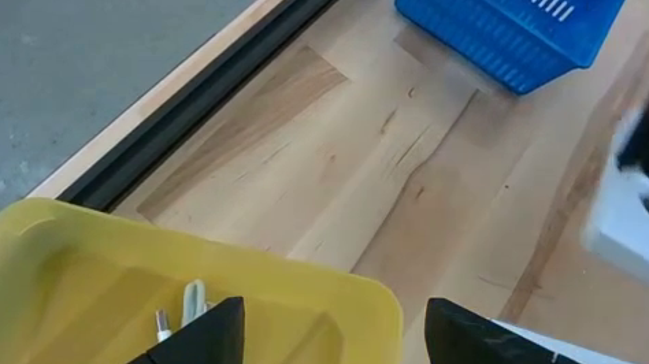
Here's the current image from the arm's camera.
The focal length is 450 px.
- how much do i slide the jaws over and up or down so they're lined up on the bin @ (129, 318)
Measure in centimetres. Count right and down as positive.
= (-10.4, 7.0)
- 5.6cm forward along the gripper axis — would that still leave it short of the bin @ (129, 318)? Write 1 for yes and 0 for no.
= 1
